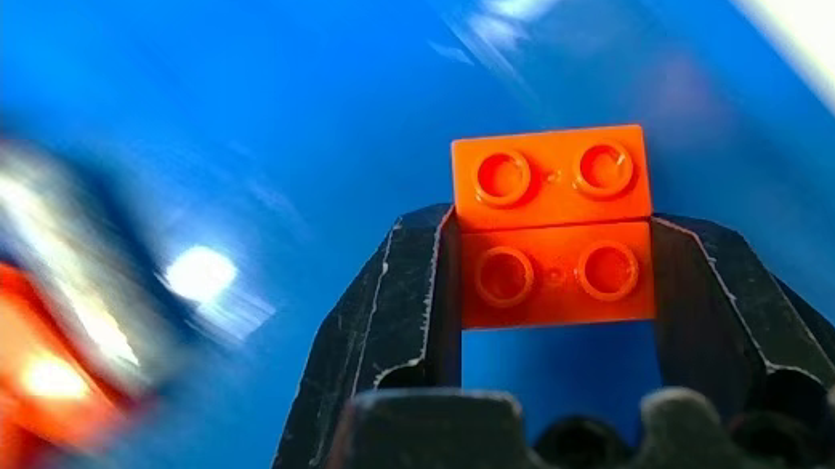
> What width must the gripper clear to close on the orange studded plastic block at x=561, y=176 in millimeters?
15 mm
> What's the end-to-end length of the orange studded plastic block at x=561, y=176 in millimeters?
32 mm
